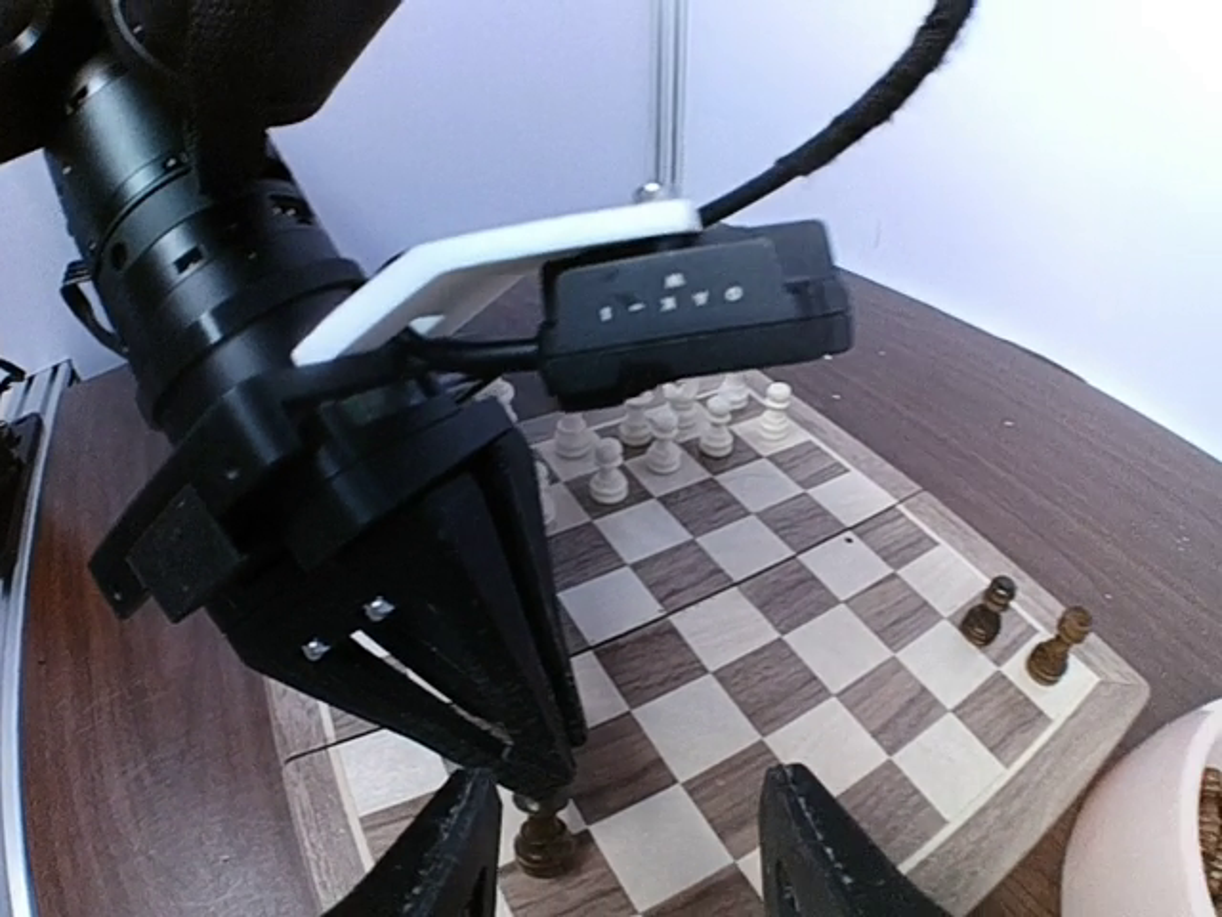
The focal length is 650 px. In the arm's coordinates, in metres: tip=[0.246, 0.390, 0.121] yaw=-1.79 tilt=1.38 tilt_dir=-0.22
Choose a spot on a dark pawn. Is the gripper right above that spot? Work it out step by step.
Dark pawn: pixel (982, 621)
Spot straight below the gripper: below the picture
Gap right in the picture ≈ 0.130 m
Gap up in the picture ≈ 0.092 m
Picture right, in the arm's axes = (cos(yaw), sin(yaw)) = (cos(-1.79), sin(-1.79)) = (-0.217, -0.976)
Picture up, in the arm's axes = (-sin(yaw), cos(yaw)) = (0.976, -0.217)
Move = gap right · picture right + gap up · picture up = 0.130 · (-0.217, -0.976) + 0.092 · (0.976, -0.217) = (0.062, -0.147) m
Target = tip + move = (0.246, 0.390) + (0.062, -0.147) = (0.308, 0.243) m
Distance to move = √(0.062² + (-0.147)²) = 0.160 m
Lined up (within 0.02 m)? 0.160 ≥ 0.02, so no
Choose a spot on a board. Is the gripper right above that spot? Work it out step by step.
Board: pixel (766, 606)
Spot straight below the gripper: below the picture
Gap right in the picture ≈ 0.051 m
Gap up in the picture ≈ 0.113 m
Picture right, in the arm's axes = (cos(yaw), sin(yaw)) = (cos(-1.79), sin(-1.79)) = (-0.217, -0.976)
Picture up, in the arm's axes = (-sin(yaw), cos(yaw)) = (0.976, -0.217)
Move = gap right · picture right + gap up · picture up = 0.051 · (-0.217, -0.976) + 0.113 · (0.976, -0.217) = (0.099, -0.074) m
Target = tip + move = (0.246, 0.390) + (0.099, -0.074) = (0.345, 0.316) m
Distance to move = √(0.099² + (-0.074)²) = 0.124 m
Lined up (within 0.02 m)? 0.124 ≥ 0.02, so no
